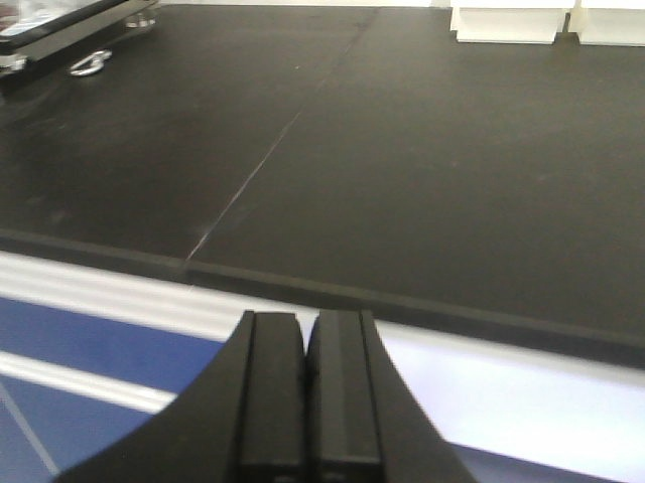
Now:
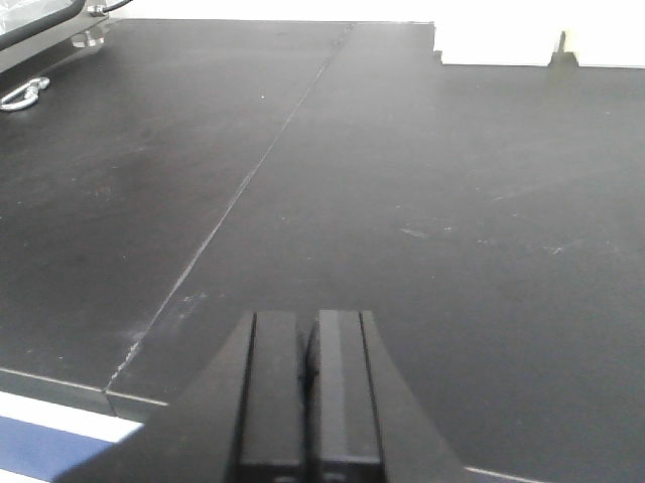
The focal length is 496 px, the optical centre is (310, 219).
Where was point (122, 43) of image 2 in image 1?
[170, 24]
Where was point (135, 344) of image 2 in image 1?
[204, 235]
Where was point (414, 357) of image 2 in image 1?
[420, 244]
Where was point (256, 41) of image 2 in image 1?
[289, 23]
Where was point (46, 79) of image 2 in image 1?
[109, 52]
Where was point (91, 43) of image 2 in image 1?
[142, 24]
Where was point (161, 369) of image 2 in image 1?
[226, 249]
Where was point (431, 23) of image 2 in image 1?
[450, 9]
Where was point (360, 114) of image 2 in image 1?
[383, 80]
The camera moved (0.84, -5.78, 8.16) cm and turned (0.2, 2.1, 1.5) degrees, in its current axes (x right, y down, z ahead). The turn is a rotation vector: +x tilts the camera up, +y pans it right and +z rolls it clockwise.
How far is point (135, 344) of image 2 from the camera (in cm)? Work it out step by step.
Same point in image 1: (204, 235)
Lens distortion: small
Corrected for the turn = (204, 235) rotated by (-0.2, -2.1, -1.5) degrees = (185, 240)
Shift in y = 240 - 344 = -104 px
Pixels from centre = 240 - 219 = 21 px
Depth = (focal length * move down - pixels from centre * move ahead) / shift = (496 * (-5.78) - 21 * 8.16) / (-104) = (-2866.88 - 171.36) / (-104) = -3038.24 / (-104) = 29.2 cm
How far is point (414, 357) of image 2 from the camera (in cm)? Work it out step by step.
Same point in image 1: (420, 244)
Lens distortion: small
Corrected for the turn = (420, 244) rotated by (-0.2, -2.1, -1.5) degrees = (402, 243)
Shift in y = 243 - 357 = -114 px
Pixels from centre = 243 - 219 = 24 px
Depth = (focal length * move down - pixels from centre * move ahead) / shift = (496 * (-5.78) - 24 * 8.16) / (-114) = (-2866.88 - 195.84) / (-114) = -3062.72 / (-114) = 26.9 cm
